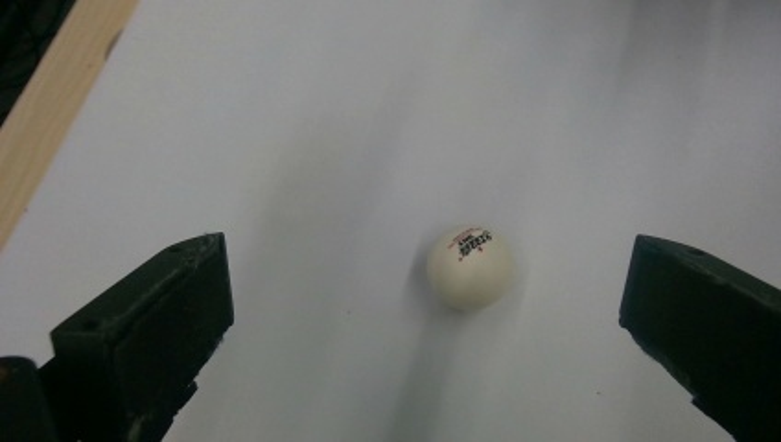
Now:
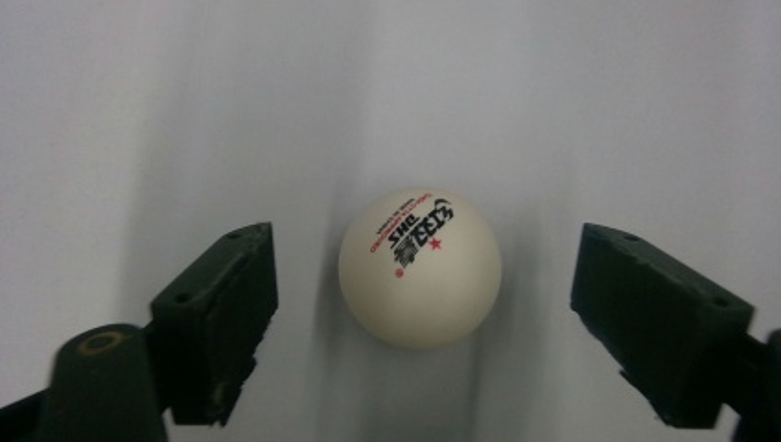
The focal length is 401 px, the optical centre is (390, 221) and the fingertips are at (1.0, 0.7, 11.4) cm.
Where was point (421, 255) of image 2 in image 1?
[472, 253]
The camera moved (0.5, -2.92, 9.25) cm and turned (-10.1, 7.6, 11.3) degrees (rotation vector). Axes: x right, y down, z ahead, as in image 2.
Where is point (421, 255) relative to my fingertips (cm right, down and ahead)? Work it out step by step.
In image 1: (472, 253)
Lens distortion: small
With the camera's turn undone = (472, 253) rotated by (10.1, -7.6, -11.3) degrees = (416, 171)
Shift in y = 171 - 255 = -84 px
Pixels from centre = 171 - 221 = -50 px
Depth = (focal length · move down - pixels from centre · move ahead) / shift = (401 · (-2.92) - (-50) · 9.25) / (-84) = (-1170.92 - (-462.5)) / (-84) = -708.42 / (-84) = 8.4 cm
Right of the camera = (x - centre x) · depth / focal length = (421 - 390) · 8.4 / 401 = 0.6 cm
Down from the camera = (y - centre y) · depth / focal length = (255 - 221) · 8.4 / 401 = 0.7 cm
From the fingertips = (right, down, depth) - fingertips = (0.6, 0.7, 8.4) - (1.0, 0.7, 11.4) = (-0.4, 0.0, -3.0) cm
Between the fingers? maybe
